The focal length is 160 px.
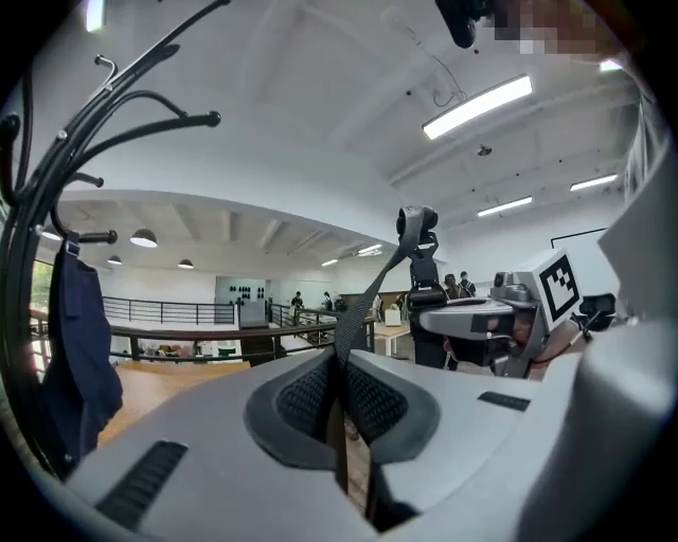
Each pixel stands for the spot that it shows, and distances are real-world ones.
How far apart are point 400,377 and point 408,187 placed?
3.64m

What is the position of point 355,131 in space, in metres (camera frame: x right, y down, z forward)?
(0.274, -2.031, 1.876)

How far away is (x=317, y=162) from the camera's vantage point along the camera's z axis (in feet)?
6.20

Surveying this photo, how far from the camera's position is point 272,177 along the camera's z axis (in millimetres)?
1520

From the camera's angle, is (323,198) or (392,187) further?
(392,187)

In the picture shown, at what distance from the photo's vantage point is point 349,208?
2.11 metres

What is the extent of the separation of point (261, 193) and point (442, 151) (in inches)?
107.22

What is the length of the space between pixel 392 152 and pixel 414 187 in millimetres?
1007

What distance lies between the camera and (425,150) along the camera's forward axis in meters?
2.05

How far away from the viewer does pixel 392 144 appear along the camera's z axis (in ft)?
6.70

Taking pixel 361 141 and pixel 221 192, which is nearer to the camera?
pixel 221 192

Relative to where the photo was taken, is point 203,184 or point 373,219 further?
point 373,219

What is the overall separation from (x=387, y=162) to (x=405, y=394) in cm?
317.9

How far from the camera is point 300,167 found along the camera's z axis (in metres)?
1.73

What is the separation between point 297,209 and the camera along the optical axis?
5.392 feet

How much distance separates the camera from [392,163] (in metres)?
2.43

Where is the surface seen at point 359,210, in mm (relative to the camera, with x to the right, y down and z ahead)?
(337, -897, 2234)

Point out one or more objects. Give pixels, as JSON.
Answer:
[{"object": "strap", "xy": [366, 303]}]
